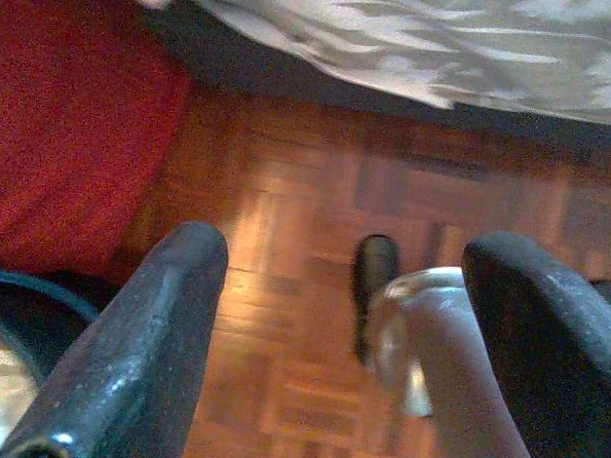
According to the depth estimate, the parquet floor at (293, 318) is 64.2 centimeters from the camera.
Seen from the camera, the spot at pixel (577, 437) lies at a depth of 6.1 centimeters.
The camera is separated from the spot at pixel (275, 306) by 64.3 centimeters.
